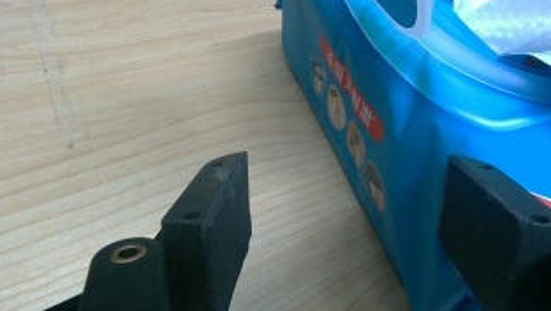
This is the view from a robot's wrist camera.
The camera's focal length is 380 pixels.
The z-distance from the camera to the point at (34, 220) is 173 millimetres.
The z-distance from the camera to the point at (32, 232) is 169 millimetres.
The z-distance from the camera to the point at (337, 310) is 147 millimetres.
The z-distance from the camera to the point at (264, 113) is 215 millimetres.
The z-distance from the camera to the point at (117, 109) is 215 millimetres.
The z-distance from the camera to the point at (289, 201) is 179 millimetres.
